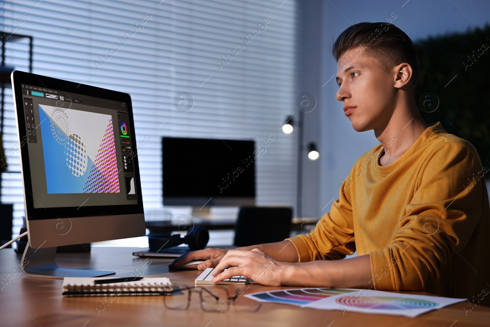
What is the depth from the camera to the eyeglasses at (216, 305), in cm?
81.0
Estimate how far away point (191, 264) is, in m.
1.226
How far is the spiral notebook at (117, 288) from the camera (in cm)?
84.5
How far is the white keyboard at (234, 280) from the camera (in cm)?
100.5
